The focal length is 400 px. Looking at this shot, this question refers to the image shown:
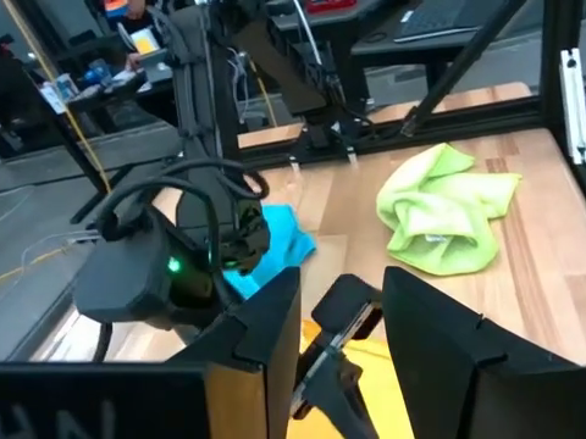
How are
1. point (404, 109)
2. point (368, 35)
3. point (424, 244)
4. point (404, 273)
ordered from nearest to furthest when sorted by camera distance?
point (404, 273) < point (424, 244) < point (404, 109) < point (368, 35)

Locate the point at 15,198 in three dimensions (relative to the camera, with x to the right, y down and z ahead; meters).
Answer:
(-2.746, -0.211, 3.965)

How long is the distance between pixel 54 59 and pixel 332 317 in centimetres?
289.3

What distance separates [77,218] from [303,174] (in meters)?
2.93

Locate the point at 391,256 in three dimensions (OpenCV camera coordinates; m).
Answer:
(0.123, 0.046, 0.489)

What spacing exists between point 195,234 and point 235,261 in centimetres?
4.2

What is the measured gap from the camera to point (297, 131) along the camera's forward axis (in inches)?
34.19

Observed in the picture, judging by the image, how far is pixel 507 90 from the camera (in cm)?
72.4

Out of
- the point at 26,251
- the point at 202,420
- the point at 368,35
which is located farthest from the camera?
the point at 26,251

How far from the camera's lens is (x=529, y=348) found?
0.06m

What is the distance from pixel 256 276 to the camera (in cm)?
48.6

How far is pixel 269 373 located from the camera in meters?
0.06

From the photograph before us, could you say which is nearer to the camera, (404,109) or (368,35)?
(404,109)

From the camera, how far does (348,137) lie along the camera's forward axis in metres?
0.71

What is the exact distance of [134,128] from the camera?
181.51 inches

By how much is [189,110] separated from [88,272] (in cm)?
16.2

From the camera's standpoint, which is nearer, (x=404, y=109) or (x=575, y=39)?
(x=575, y=39)

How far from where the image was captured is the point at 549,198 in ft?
1.58

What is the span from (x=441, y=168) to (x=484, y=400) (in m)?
0.54

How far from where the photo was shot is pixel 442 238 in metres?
0.45

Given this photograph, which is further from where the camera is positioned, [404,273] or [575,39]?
[575,39]

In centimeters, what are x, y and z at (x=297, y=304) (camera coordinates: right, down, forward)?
(0.1, 2.0, 9.1)

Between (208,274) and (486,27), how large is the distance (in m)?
0.52
